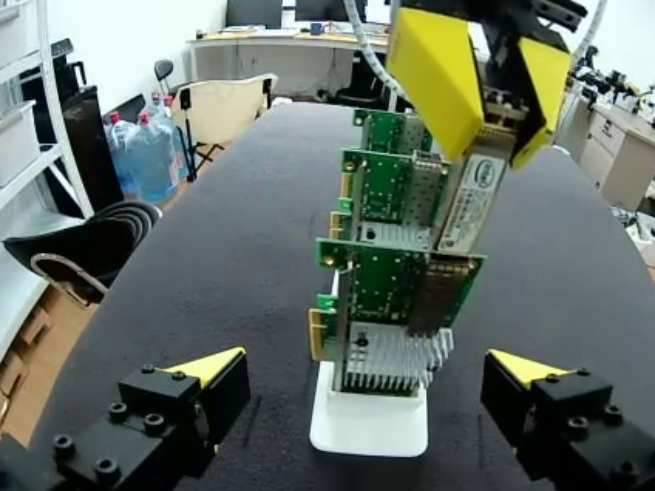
How much farther from the camera is the surface at (110, 105) than the module at pixel (470, 201)? -> 63.9 inches
Estimate the distance between the camera and the surface at (240, 417). -> 8.0 inches
At what distance from the camera does the surface at (274, 405) appear? -> 8.3 inches
